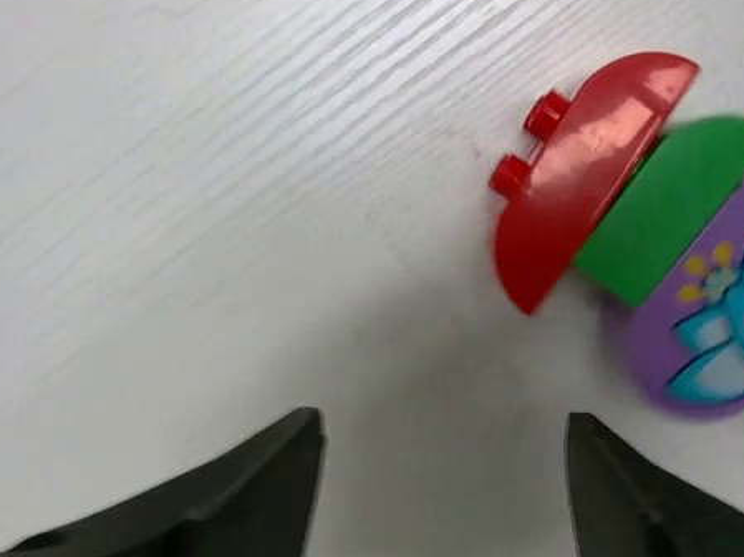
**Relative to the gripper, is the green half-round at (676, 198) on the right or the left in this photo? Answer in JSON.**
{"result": "right"}

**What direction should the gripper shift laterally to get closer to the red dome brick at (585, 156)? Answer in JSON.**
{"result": "right"}

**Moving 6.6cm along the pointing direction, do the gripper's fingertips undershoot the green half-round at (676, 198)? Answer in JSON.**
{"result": false}

